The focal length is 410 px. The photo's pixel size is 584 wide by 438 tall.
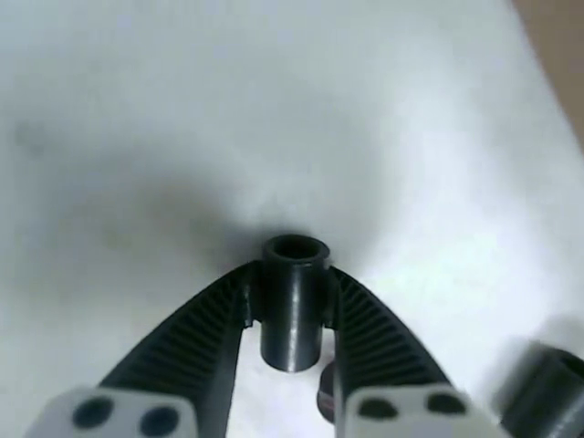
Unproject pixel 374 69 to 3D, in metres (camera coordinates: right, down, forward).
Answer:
(0.021, -0.043, 0.117)

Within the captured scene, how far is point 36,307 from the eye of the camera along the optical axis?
13.9cm

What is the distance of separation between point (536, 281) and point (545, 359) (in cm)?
3.5

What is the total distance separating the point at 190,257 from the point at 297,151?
0.167 feet

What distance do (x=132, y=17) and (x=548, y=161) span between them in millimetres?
128

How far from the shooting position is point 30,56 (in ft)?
0.365

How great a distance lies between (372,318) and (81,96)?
0.100m

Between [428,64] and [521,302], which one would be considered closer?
[428,64]

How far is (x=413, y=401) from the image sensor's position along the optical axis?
3.01 inches

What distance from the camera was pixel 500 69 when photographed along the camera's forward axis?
119 millimetres

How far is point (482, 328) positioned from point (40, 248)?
15.4 cm

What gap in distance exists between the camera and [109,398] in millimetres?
76

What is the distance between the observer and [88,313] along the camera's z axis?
0.141 metres

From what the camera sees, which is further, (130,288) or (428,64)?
(130,288)

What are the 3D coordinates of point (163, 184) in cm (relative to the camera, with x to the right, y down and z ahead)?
(-4.2, -1.1, 12.7)

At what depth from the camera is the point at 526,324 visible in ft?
0.498

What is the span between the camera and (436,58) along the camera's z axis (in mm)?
117

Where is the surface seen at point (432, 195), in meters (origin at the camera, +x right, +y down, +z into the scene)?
(0.043, -0.008, 0.133)

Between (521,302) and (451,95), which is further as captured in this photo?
(521,302)

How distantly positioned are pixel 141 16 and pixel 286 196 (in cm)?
6.3

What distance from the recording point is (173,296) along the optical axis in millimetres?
142
